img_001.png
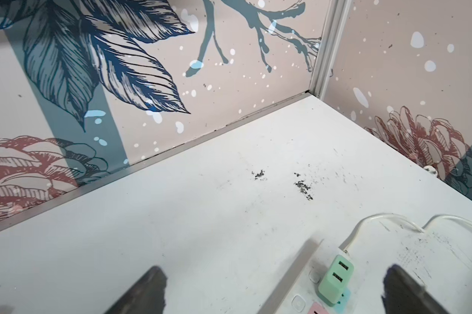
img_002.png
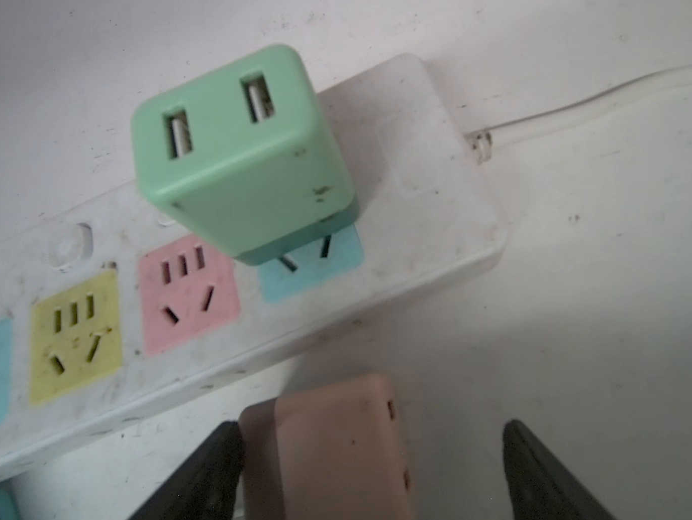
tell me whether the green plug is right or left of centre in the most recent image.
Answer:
left
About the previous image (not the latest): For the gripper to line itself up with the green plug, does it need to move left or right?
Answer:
right
